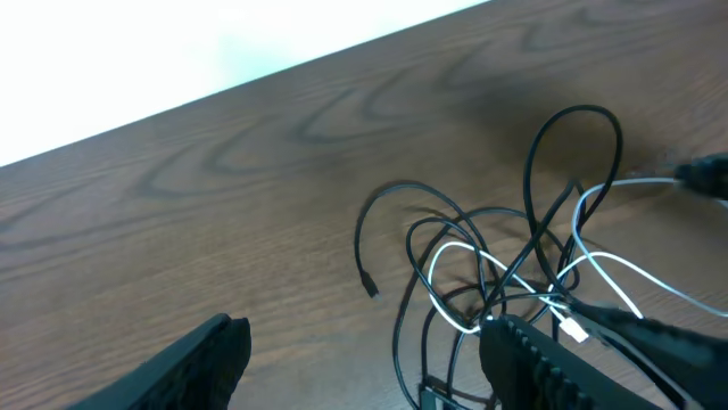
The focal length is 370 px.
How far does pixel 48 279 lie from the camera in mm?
416

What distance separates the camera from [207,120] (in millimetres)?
479

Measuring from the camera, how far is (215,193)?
444 mm

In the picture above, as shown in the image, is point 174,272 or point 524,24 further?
point 524,24

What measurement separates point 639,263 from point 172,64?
22.63 inches

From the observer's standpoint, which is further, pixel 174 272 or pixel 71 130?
pixel 71 130

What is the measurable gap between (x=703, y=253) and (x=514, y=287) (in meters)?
0.214

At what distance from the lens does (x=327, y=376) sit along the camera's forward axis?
1.223ft

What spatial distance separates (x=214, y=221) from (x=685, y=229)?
0.536 m

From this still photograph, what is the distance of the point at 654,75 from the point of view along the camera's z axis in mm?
479

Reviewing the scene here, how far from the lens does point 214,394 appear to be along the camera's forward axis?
8.4 centimetres

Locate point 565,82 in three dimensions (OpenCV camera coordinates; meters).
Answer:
(0.261, -0.160, 0.480)

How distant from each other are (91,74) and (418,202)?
392 millimetres

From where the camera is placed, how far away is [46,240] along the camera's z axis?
1.413ft

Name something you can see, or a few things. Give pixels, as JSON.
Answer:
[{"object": "white strand", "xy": [633, 267]}]

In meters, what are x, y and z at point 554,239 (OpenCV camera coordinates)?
(0.210, 0.039, 0.411)

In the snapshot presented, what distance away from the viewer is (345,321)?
39.0 cm
